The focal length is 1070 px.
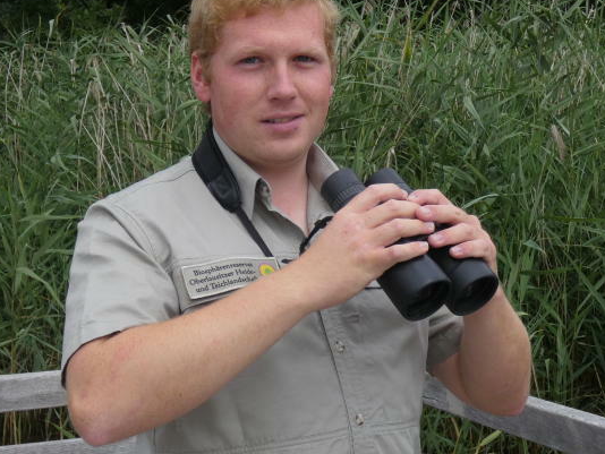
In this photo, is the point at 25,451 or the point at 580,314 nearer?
the point at 25,451

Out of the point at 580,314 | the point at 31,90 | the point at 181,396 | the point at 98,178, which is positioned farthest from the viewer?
the point at 31,90

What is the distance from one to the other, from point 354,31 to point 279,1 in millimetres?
2985

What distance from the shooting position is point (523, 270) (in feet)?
10.8

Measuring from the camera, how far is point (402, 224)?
122 cm

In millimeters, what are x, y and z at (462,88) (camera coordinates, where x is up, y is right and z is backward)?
(518, 601, -3998)

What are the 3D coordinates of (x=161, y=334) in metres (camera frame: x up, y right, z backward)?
(-0.12, -0.16, -1.21)

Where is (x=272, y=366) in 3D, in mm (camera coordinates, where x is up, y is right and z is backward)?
(-177, -38, -1369)

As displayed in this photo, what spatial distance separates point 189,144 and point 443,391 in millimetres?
1595

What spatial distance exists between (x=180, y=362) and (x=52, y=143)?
11.3 ft

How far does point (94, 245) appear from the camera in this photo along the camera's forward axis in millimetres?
1332

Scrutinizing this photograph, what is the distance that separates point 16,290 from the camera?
3922 mm

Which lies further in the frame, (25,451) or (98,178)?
(98,178)

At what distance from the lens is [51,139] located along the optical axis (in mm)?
4439

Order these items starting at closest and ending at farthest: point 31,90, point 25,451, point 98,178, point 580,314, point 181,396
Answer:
point 181,396 < point 25,451 < point 580,314 < point 98,178 < point 31,90

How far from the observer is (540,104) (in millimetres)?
3773

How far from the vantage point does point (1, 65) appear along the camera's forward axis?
17.8 ft

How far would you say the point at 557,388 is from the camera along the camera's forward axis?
3.31m

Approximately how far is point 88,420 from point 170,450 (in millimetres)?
179

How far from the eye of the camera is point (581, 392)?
357 centimetres

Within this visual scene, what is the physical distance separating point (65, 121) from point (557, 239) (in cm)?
214

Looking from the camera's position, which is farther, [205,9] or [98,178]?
[98,178]

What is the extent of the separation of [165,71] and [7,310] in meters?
1.22
